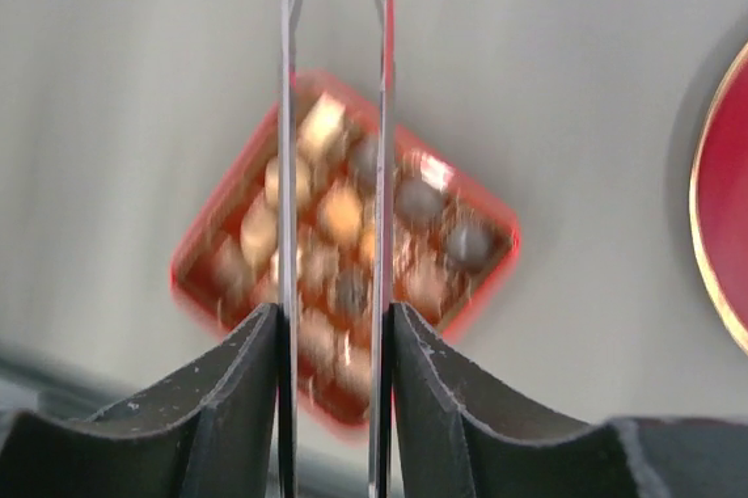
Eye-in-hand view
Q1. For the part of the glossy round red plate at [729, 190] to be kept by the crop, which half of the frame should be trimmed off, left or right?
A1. left

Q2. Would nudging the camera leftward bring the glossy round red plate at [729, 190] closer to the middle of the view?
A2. no

